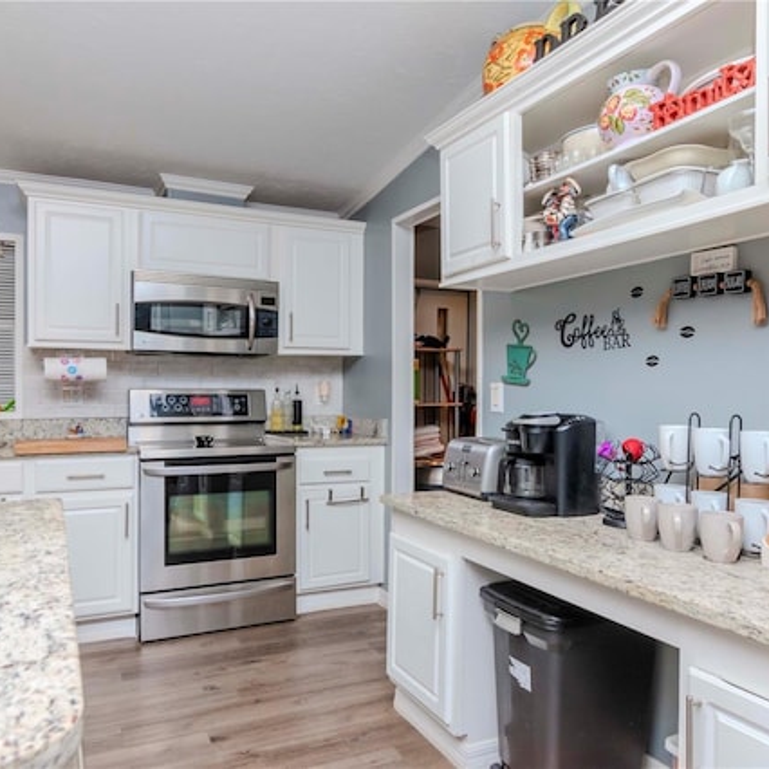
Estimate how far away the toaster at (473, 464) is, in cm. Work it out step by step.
Edge pixels: (442, 467), (502, 467)
Physical size ≈ 22.6 cm
Size in pixels = 502 − 442 = 60 px
Focal length ≈ 620 px
Depth = focal length × physical size ÷ size in pixels = 620 × 22.6 ÷ 60 = 233.5 cm
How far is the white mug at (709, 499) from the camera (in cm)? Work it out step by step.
Edge pixels: (690, 501), (727, 500)
Physical size ≈ 9.7 cm
Size in pixels = √((727 − 690)² + (501 − 500)²) = 37 px
Depth = focal length × physical size ÷ size in pixels = 620 × 9.7 ÷ 37 = 162.5 cm
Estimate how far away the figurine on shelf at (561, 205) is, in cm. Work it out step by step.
Edge pixels: (565, 178), (560, 240)
Physical size ≈ 19.9 cm
Size in pixels = √((565 − 560)² + (240 − 178)²) = 62 px
Depth = focal length × physical size ÷ size in pixels = 620 × 19.9 ÷ 62 = 199.0 cm
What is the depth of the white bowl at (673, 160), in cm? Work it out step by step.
Edge pixels: (626, 168), (734, 152)
Physical size ≈ 27.8 cm
Size in pixels = √((734 − 626)² + (168 − 152)²) = 109 px
Depth = focal length × physical size ÷ size in pixels = 620 × 27.8 ÷ 109 = 158.1 cm
